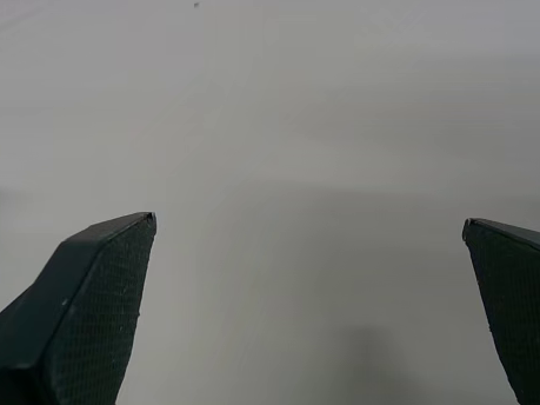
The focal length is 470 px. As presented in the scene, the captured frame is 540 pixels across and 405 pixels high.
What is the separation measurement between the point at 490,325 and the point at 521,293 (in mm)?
19

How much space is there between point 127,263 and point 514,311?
0.229 feet

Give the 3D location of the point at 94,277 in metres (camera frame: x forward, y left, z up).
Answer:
(0.070, 0.026, -0.011)

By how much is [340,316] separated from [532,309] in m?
0.05

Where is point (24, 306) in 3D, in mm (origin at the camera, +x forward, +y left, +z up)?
(64, 34, -14)

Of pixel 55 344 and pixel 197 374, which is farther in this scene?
pixel 197 374

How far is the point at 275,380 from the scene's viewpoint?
111 millimetres

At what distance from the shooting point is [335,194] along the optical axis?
0.15m

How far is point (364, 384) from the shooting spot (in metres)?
0.11

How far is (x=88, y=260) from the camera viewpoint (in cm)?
7.1

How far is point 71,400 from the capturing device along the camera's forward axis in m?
0.06

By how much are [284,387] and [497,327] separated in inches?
1.95

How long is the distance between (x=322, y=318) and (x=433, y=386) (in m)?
0.03

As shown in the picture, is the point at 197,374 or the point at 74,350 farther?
the point at 197,374

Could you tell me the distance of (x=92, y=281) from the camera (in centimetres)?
6.9

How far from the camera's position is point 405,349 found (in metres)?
0.11

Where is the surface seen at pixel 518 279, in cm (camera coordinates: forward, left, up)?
(8.0, -4.3, -1.4)

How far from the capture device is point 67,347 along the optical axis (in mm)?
62

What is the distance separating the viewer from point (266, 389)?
109 millimetres
